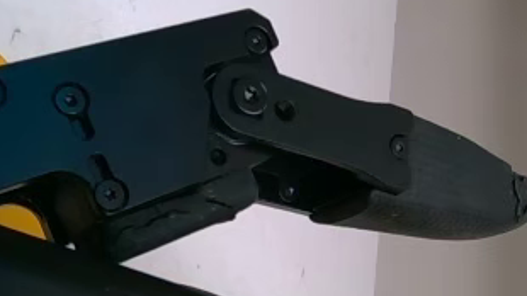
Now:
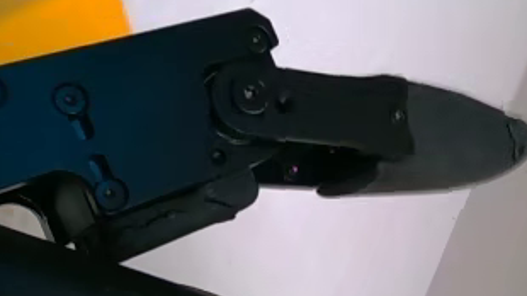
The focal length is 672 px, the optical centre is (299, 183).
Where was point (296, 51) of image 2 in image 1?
hidden
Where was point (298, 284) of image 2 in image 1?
[271, 262]
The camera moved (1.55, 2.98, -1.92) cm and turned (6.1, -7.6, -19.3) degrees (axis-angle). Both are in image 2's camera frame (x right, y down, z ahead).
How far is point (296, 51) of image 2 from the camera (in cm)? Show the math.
Match in image 1: hidden, so can't triangulate
Depth by eye: about 38.3 cm
